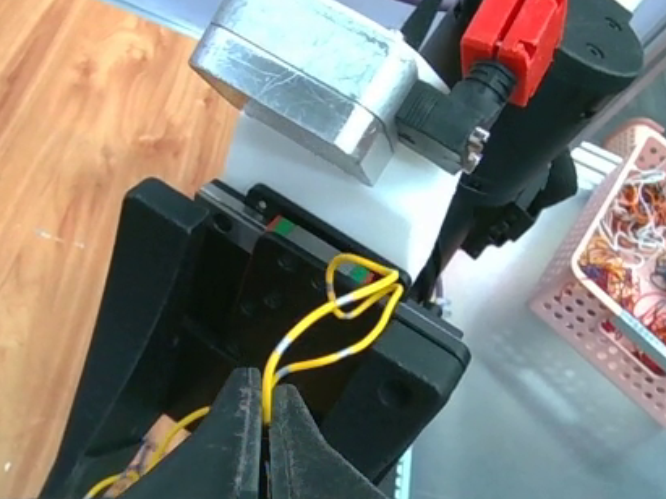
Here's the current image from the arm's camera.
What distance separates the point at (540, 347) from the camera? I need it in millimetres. 723 mm
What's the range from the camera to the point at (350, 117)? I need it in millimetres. 148 mm
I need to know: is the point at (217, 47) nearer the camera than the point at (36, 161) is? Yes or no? yes
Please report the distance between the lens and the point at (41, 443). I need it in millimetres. 467 mm
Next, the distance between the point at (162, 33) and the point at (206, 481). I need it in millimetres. 715 mm
